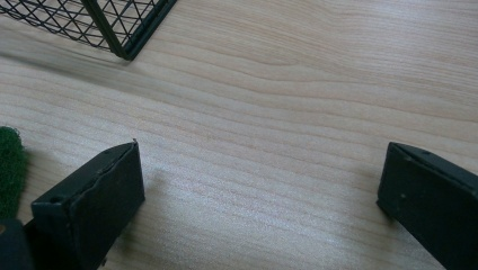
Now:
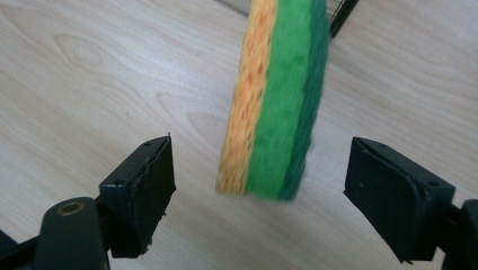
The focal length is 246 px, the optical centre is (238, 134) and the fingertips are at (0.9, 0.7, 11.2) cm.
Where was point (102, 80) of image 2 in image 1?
out of view
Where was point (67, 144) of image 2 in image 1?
out of view
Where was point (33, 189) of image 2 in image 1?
out of view
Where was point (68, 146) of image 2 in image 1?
out of view
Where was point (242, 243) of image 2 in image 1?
out of view
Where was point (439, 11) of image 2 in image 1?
[270, 9]
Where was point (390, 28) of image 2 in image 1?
[212, 36]
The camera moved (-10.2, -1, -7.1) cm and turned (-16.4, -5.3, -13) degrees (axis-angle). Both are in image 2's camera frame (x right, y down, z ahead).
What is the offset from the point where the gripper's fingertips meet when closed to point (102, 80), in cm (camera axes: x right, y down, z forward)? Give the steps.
Match in image 1: out of view, so can't triangulate
Depth ≈ 18.4 cm
Right of the camera = (x - centre x) × depth / focal length = (102 - 238) × 18.4 / 246 = -10.2 cm
Down from the camera = (y - centre y) × depth / focal length = (80 - 134) × 18.4 / 246 = -4.0 cm
From the fingertips = (right, down, depth) - fingertips = (-10.2, -4.0, 18.4) - (0.9, 0.7, 11.2) = (-11.1, -4.7, 7.2) cm
Between the fingers? no
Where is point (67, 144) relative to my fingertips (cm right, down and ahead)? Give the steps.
Match in image 1: out of view, so can't triangulate
Depth ≈ 17.5 cm
Right of the camera = (x - centre x) × depth / focal length = (67 - 238) × 17.5 / 246 = -12.2 cm
Down from the camera = (y - centre y) × depth / focal length = (144 - 134) × 17.5 / 246 = 0.7 cm
From the fingertips = (right, down, depth) - fingertips = (-12.2, 0.7, 17.5) - (0.9, 0.7, 11.2) = (-13.1, 0.0, 6.3) cm
Between the fingers? no
